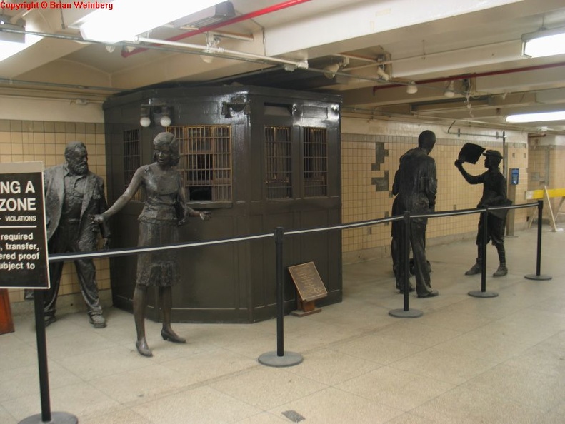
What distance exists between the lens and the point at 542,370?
3.82 meters

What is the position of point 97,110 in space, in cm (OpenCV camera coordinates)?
(-205, -112, 581)

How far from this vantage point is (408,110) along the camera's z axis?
8.84 metres

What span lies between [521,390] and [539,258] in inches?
160

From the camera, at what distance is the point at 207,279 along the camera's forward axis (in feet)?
16.9

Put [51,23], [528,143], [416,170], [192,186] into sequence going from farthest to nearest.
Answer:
[528,143], [416,170], [192,186], [51,23]

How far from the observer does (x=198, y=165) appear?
5145 mm

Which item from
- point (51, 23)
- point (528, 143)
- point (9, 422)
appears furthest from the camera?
point (528, 143)

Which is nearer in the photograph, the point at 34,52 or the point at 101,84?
the point at 34,52

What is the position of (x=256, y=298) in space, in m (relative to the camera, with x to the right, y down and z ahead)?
(-0.26, 0.85, 5.20)

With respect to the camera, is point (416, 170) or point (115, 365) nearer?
point (115, 365)

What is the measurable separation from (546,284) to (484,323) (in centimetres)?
222

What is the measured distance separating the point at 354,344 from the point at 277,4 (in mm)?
2800

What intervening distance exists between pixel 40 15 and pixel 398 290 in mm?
4810

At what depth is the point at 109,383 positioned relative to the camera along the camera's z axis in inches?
145

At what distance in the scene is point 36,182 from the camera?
9.36 ft

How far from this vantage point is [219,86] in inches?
199

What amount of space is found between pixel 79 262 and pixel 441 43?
13.7 feet

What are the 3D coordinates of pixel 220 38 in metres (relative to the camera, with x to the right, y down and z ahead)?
(-0.52, -1.45, 4.39)

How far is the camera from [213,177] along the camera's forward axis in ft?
16.9

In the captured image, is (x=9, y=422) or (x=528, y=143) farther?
(x=528, y=143)

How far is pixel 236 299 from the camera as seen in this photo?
5164mm

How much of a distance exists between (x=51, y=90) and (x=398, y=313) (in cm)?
423
